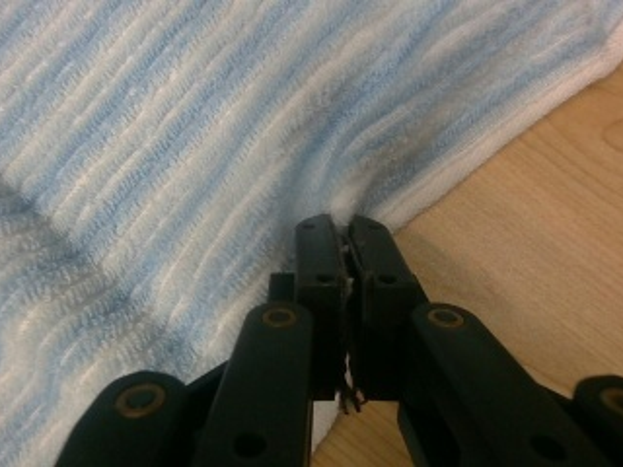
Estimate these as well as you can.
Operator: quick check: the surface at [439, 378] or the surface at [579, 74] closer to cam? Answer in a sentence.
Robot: The nearer one is the surface at [439, 378].
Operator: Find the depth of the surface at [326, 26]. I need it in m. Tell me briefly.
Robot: Roughly 0.119 m from the viewpoint.
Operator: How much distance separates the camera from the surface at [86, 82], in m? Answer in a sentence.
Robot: It's roughly 0.117 m from the lens.
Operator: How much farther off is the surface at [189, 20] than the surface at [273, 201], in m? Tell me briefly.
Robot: 0.024 m farther.
